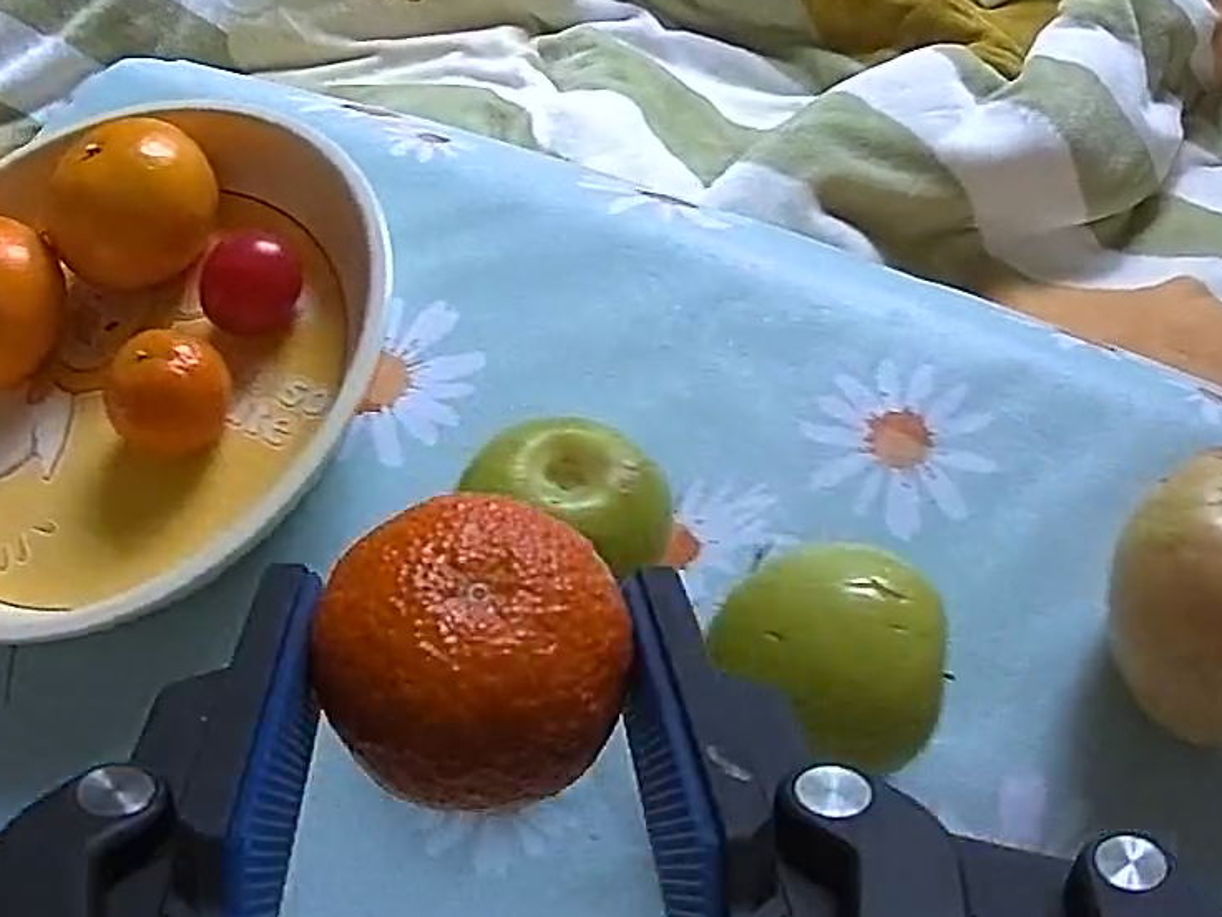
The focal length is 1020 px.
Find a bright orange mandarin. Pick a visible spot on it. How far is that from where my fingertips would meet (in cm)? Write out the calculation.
Where the fingertips would meet: pixel (470, 624), depth ≈ 12.9 cm
Bright orange mandarin: pixel (472, 652), depth ≈ 10.2 cm
Ahead = object depth − fingertip depth = 10.2 − 12.9 = -2.7 cm
Right of the fingertips ≈ 0.0 cm
Down from the fingertips ≈ -0.5 cm
Straight-line distance = √(ahead² + right² + down²) = √((-2.7)² + 0.0² + (-0.5)²) = 2.7 cm
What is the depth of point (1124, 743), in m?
0.198
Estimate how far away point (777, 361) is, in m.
0.284
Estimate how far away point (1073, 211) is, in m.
0.482
